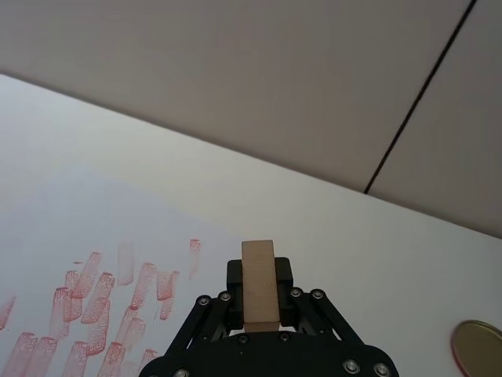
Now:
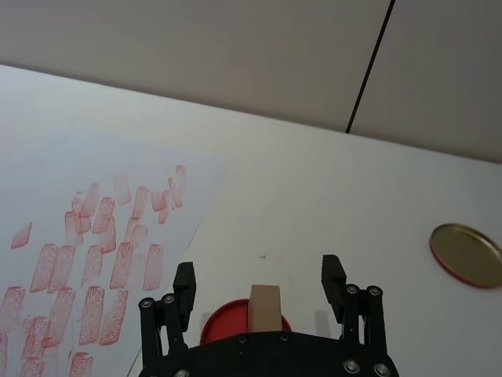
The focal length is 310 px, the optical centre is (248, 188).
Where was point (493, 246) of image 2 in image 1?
out of view
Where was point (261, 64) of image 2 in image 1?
[284, 114]
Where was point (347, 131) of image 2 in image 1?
[366, 191]
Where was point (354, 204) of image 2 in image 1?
[368, 282]
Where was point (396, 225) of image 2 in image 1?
[413, 313]
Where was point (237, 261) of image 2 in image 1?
hidden
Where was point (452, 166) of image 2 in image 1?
[475, 245]
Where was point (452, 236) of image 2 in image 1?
[474, 335]
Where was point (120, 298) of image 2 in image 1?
out of view
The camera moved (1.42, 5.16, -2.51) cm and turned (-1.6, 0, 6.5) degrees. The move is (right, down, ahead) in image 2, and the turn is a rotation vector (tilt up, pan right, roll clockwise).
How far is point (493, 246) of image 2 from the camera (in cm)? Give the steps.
Same point in image 1: out of view, so can't triangulate
Depth ≈ 29.3 cm
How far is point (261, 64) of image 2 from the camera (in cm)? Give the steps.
Same point in image 1: (284, 114)
Lens distortion: small
Without the rotation = (284, 114) rotated by (1.6, 0, -6.5) degrees = (275, 101)
Parallax in y = 101 - 64 = 37 px
Pixels from centre = 101 - 188 = -87 px
Depth = (focal length × move down - pixels from centre × move ahead) / parallax = (310 × 5.16 - (-87) × (-2.51)) / 37 = (1599.6 - 218.37) / 37 = 1381.23 / 37 = 37.3 cm
